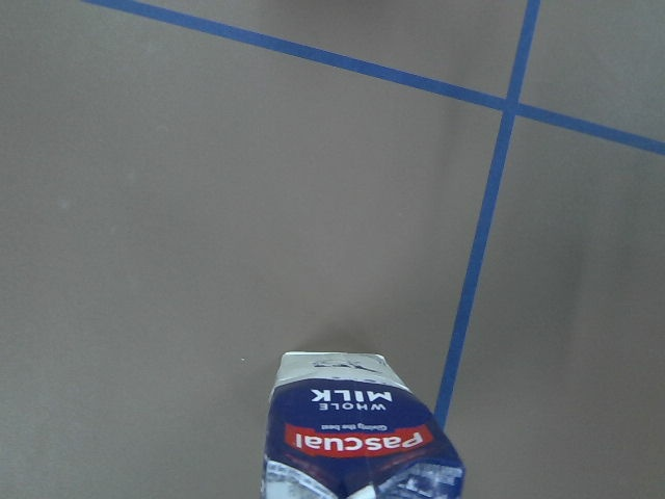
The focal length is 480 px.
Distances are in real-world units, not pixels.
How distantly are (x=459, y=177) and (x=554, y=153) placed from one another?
7.7 centimetres

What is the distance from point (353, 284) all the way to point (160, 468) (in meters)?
0.188

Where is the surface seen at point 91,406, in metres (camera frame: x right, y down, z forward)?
(-0.169, 0.108, 0.338)

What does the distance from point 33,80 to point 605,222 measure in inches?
17.18

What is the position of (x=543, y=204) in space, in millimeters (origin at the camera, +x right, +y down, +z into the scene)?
(160, -37, 367)

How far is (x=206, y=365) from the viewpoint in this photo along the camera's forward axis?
1.132 ft

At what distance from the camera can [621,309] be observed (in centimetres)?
36.7

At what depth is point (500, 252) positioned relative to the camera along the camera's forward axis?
1.192ft

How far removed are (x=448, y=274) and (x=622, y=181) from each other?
0.156 m

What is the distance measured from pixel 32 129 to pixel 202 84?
0.124 meters

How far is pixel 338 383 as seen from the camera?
9.17 inches

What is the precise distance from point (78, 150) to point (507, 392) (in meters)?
0.359

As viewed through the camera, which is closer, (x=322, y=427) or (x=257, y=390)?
(x=322, y=427)

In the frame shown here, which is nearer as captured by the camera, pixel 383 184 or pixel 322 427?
pixel 322 427

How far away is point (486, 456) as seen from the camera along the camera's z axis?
35.5 cm

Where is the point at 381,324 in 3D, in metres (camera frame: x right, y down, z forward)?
(0.036, 0.053, 0.355)

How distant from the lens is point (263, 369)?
0.348 m

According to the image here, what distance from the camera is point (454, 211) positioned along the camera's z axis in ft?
1.190

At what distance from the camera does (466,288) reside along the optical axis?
36.0 cm

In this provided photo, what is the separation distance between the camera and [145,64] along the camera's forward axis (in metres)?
0.353
